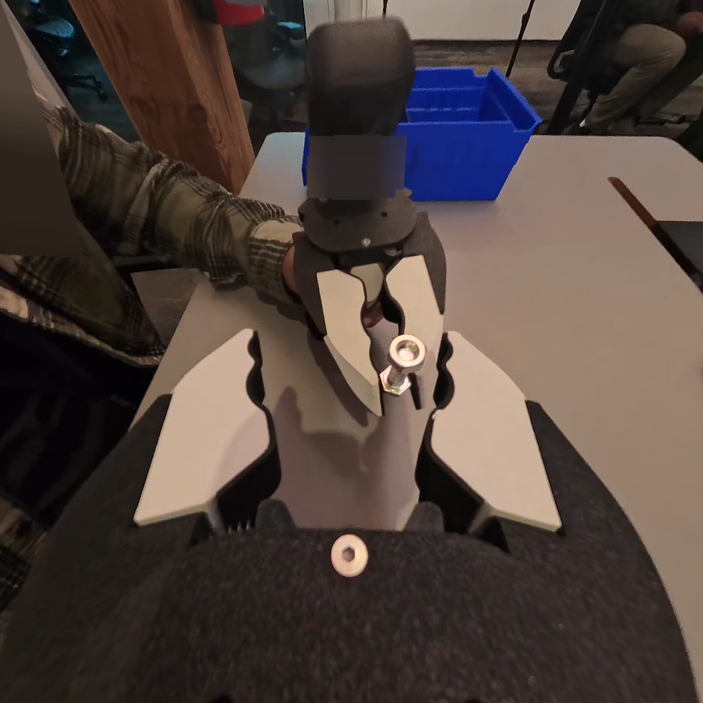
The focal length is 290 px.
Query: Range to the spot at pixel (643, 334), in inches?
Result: Close to 12 in.
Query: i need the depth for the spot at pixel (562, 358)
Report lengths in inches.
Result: It's roughly 11 in from the lens.
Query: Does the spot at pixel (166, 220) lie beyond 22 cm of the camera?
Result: yes
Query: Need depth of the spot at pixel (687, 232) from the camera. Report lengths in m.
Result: Roughly 0.39 m from the viewpoint.
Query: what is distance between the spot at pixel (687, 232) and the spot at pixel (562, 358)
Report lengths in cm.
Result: Somewhere around 31 cm.
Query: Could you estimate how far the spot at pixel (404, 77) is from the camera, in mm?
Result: Depth: 118 mm.
